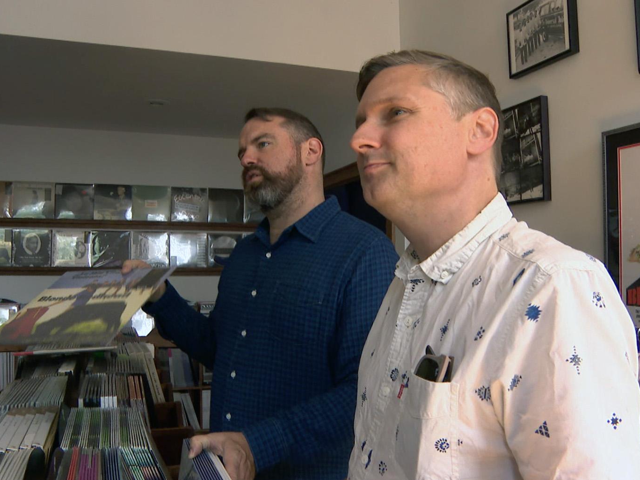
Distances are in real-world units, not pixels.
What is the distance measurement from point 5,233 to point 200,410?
7.00 feet

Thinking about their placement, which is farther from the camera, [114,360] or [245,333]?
[114,360]

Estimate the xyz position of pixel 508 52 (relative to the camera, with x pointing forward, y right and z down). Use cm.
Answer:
(234, 76, -75)

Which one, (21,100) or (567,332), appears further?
(21,100)

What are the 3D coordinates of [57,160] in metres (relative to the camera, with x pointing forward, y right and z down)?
(4.61, -2.12, -0.64)

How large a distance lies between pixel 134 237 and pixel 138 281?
378 cm

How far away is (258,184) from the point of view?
1.65m

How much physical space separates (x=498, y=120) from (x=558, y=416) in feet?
1.50

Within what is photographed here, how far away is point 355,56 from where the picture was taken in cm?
324

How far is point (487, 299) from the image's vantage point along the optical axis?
69cm

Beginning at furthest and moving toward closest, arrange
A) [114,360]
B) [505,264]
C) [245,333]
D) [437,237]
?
1. [114,360]
2. [245,333]
3. [437,237]
4. [505,264]

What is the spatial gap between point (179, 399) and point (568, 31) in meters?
2.88

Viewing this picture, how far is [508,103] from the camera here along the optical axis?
2.35 m

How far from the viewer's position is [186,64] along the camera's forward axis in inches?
123

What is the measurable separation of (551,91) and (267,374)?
1.45 metres

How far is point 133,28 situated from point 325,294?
6.75ft

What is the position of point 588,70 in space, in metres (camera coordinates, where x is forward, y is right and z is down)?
(1.93, 0.89, -0.56)

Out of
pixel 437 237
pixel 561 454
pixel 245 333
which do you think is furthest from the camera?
pixel 245 333

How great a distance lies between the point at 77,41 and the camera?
9.04ft

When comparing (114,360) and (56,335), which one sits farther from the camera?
(114,360)

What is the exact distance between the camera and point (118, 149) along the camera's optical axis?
4.78m

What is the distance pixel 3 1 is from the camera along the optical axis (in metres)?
2.65

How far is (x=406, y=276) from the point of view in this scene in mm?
893
